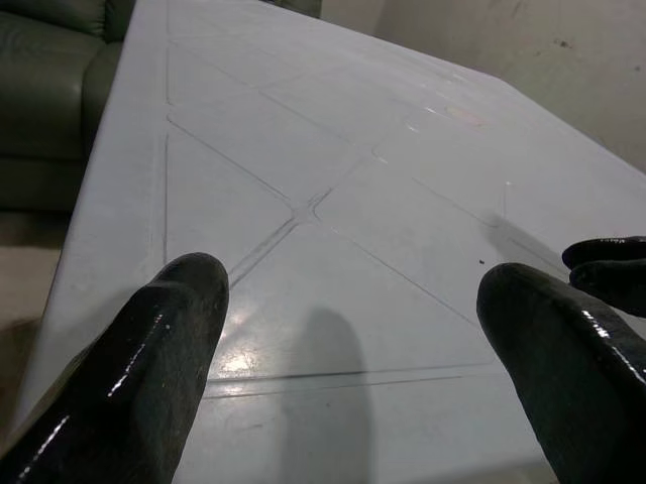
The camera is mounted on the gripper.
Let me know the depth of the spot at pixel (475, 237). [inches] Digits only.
10.0
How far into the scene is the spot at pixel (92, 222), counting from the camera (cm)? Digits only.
15.4
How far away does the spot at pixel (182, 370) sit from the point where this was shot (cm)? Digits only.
7.3
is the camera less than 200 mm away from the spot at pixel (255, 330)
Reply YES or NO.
YES
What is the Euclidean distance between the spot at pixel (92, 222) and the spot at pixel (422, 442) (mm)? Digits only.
140
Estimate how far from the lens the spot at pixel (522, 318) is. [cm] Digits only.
8.4
